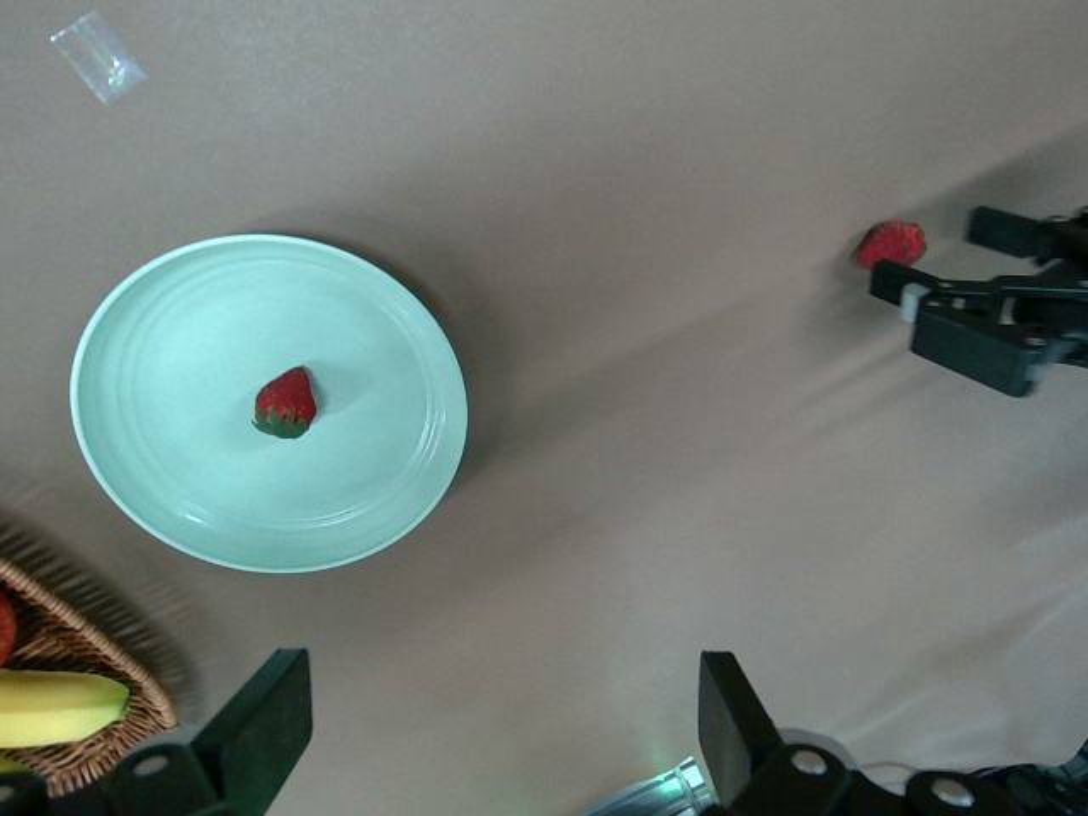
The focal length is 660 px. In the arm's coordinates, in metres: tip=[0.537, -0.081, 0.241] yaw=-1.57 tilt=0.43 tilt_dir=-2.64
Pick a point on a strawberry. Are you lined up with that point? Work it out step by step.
Strawberry: at (284, 400)
Spot straight below the gripper: (440, 350)
Offset right in the image ≈ -0.083 m
Offset up in the image ≈ -0.016 m
Image right, in the arm's axes = (cos(yaw), sin(yaw)) = (cos(-1.57), sin(-1.57)) = (0.001, -1.000)
Image up, in the arm's axes = (-sin(yaw), cos(yaw)) = (1.000, 0.001)
Move = offset right × image right + offset up × image up = -0.083 × (0.001, -1.000) + (-0.016) × (1.000, 0.001) = (-0.016, 0.083) m
New position = tip + move = (0.537, -0.081) + (-0.016, 0.083) = (0.521, 0.002) m
Distance to move = √((-0.016)² + 0.083²) = 0.085 m
Lined up (within 0.02 m)? 0.085 ≥ 0.02, so no
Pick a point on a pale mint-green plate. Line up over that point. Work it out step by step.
Pale mint-green plate: at (225, 313)
Spot straight below the gripper: (440, 350)
Offset right in the image ≈ -0.109 m
Offset up in the image ≈ 0.026 m
Image right, in the arm's axes = (cos(yaw), sin(yaw)) = (cos(-1.57), sin(-1.57)) = (0.001, -1.000)
Image up, in the arm's axes = (-sin(yaw), cos(yaw)) = (1.000, 0.001)
Move = offset right × image right + offset up × image up = -0.109 × (0.001, -1.000) + 0.026 × (1.000, 0.001) = (0.026, 0.109) m
New position = tip + move = (0.537, -0.081) + (0.026, 0.109) = (0.563, 0.028) m
Distance to move = √(0.026² + 0.109²) = 0.112 m
Lined up before moving (within 0.02 m)? 0.112 ≥ 0.02, so no
